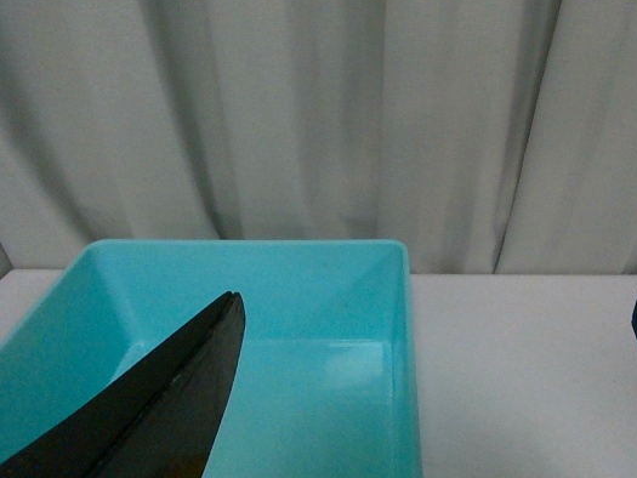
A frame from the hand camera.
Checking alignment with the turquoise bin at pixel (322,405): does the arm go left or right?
Left!
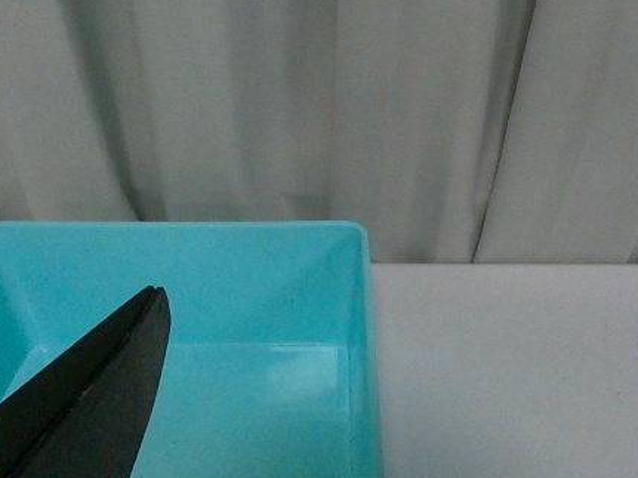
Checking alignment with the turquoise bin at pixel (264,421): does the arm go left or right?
Left!
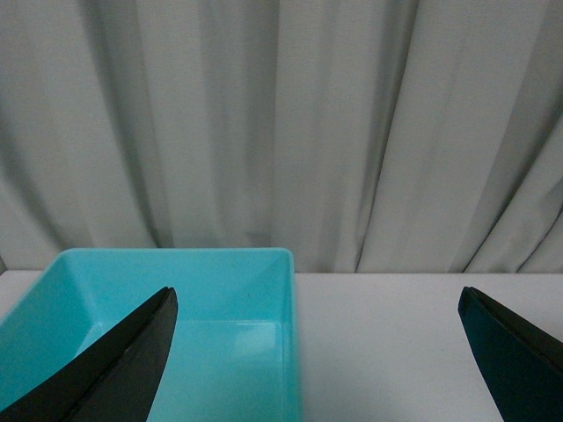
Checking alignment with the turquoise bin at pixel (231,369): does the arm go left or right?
Left!
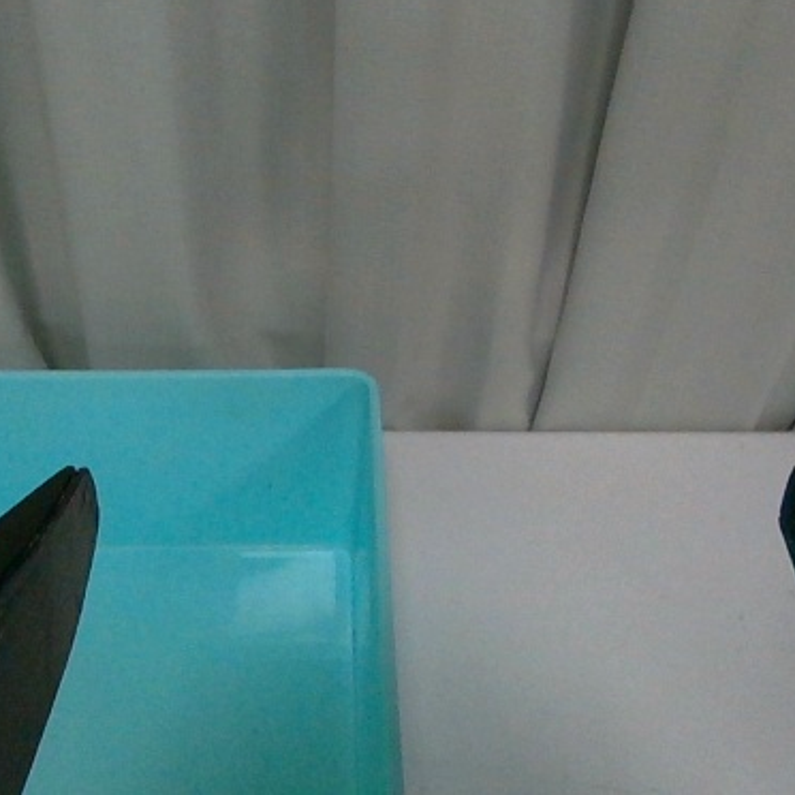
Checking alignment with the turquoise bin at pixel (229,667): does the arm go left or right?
Left!
